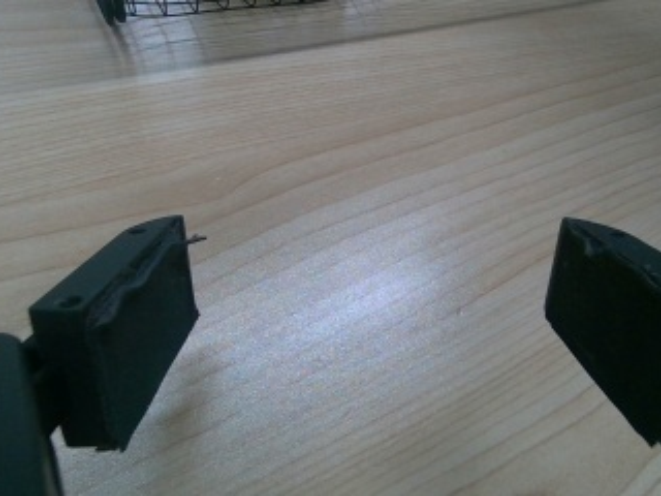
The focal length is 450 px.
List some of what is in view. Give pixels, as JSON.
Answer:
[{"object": "basket", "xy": [203, 7]}]

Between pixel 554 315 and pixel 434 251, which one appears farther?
pixel 434 251

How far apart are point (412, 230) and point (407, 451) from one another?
73 millimetres

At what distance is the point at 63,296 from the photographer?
69 millimetres

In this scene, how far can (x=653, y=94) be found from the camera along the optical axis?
0.785ft

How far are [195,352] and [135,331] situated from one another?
0.049 metres

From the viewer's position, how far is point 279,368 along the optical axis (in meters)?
0.125

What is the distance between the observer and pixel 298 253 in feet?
0.479

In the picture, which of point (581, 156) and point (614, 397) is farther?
point (581, 156)

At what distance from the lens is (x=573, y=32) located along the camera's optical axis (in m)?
0.259

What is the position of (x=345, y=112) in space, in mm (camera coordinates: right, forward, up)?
(7, 185, 56)

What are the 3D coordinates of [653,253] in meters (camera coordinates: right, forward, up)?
(0.059, 0.079, -0.001)

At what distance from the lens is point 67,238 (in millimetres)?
134

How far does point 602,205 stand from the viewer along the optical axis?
18.4 centimetres

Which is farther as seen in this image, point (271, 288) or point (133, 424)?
point (271, 288)

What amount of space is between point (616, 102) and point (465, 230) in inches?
5.41

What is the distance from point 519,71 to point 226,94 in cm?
14.9

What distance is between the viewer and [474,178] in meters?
0.179
